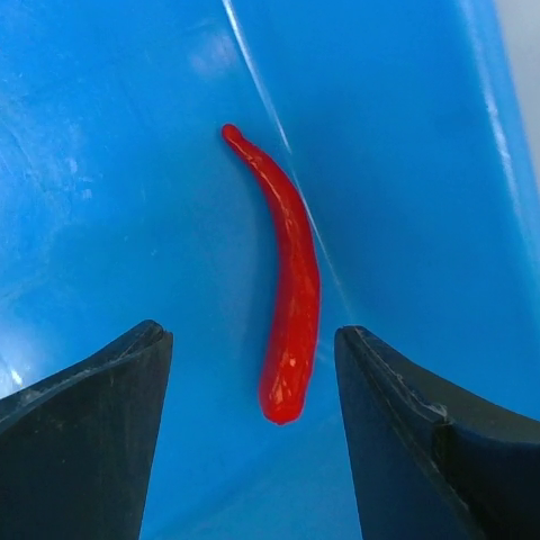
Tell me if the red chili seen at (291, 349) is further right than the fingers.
yep

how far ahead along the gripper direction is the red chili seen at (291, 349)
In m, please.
roughly 0.051 m

